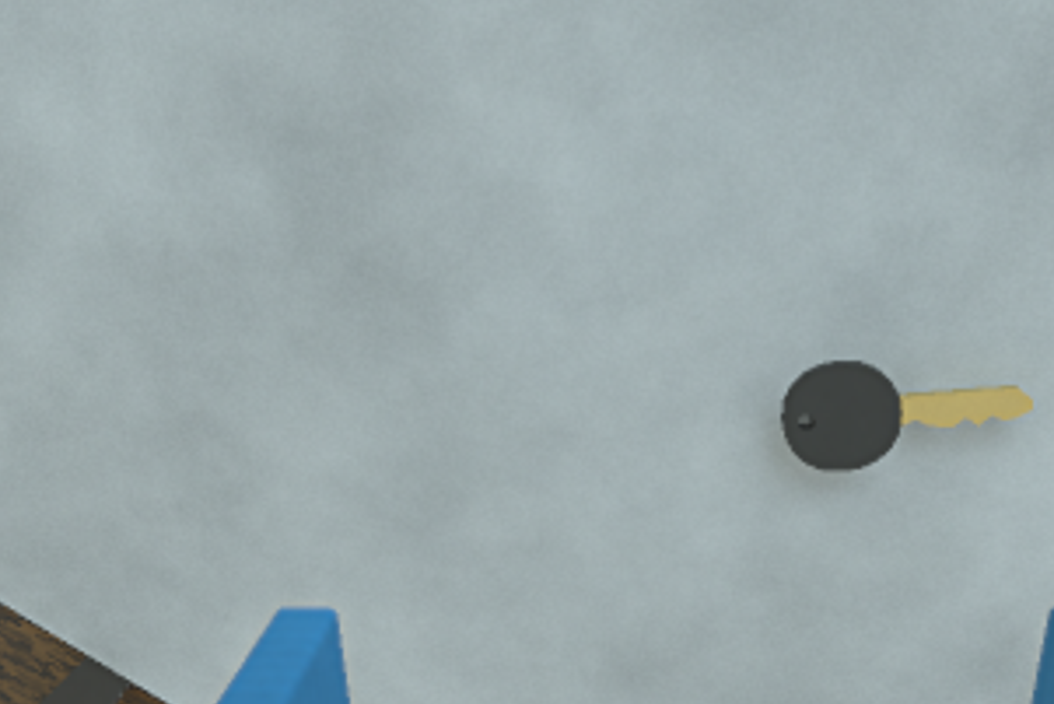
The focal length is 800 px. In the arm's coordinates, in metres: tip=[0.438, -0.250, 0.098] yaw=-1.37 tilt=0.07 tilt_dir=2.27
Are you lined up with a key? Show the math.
Key: pixel (877, 411)
Where the gripper would land: (676, 412)
Error right in the image ≈ 0.045 m
Error up in the image ≈ 0.002 m
Image right, in the arm's axes = (cos(yaw), sin(yaw)) = (cos(-1.37), sin(-1.37)) = (0.199, -0.980)
Image up, in the arm's axes = (-sin(yaw), cos(yaw)) = (0.980, 0.199)
Move = error right · image right + error up · image up = 0.045 · (0.199, -0.980) + 0.002 · (0.980, 0.199) = (0.011, -0.044) m
Target = tip + move = (0.438, -0.250) + (0.011, -0.044) = (0.449, -0.294) m
Distance to move = √(0.011² + (-0.044)²) = 0.045 m
Lined up (within 0.02 m)? 0.045 ≥ 0.02, so no
